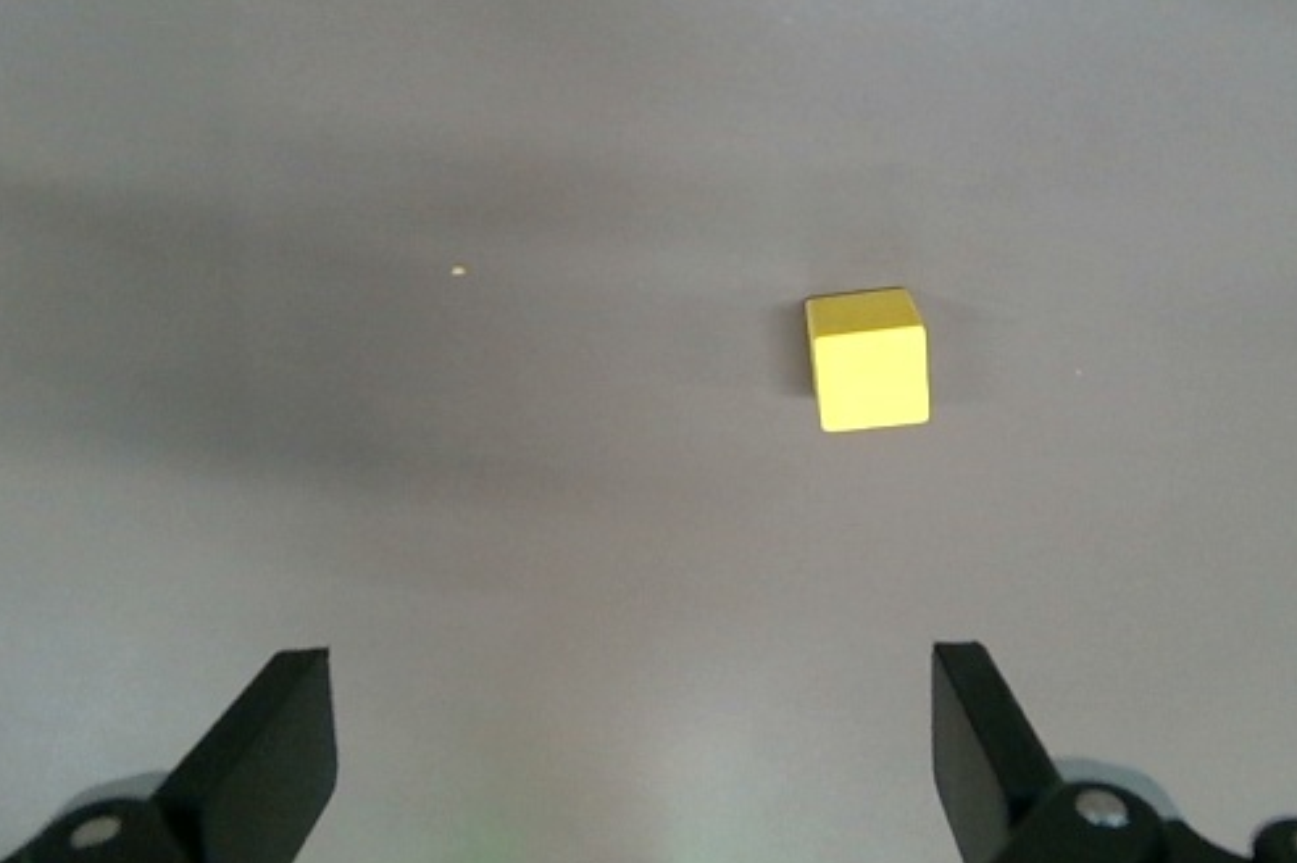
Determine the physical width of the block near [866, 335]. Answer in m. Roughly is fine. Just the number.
0.05
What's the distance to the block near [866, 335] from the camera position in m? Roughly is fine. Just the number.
0.45
